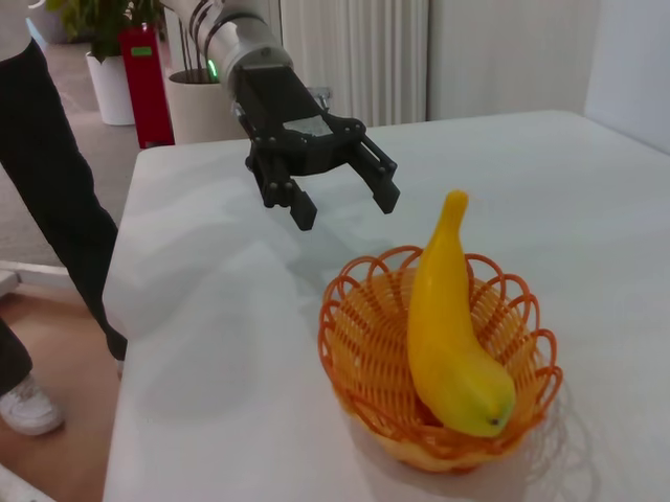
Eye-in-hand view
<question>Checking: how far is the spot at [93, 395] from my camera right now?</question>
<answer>148 cm</answer>
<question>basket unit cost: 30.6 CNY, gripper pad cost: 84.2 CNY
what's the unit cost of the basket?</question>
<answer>The basket's unit cost is 30.6 CNY.</answer>
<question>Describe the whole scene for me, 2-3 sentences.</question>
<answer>A white table holds a round orange woven basket with a yellow banana-shaped item in it, and a robot arm with a black gripper reaches in from the top left. Someone in dark trousers and white shoes is at the left edge. Potted plants and a red upright object are in the background.</answer>
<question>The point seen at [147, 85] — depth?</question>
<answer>298 cm</answer>
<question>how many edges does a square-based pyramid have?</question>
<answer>8 edges</answer>
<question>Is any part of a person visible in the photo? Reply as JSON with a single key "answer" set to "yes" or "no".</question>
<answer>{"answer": "yes"}</answer>
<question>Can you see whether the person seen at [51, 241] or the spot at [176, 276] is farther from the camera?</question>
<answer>the person seen at [51, 241]</answer>
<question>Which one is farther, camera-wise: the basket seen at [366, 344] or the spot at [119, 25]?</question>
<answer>the spot at [119, 25]</answer>
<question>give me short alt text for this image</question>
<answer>A yellow banana-shaped item sits in an orange woven basket on a white table, with a black robot gripper nearby.</answer>
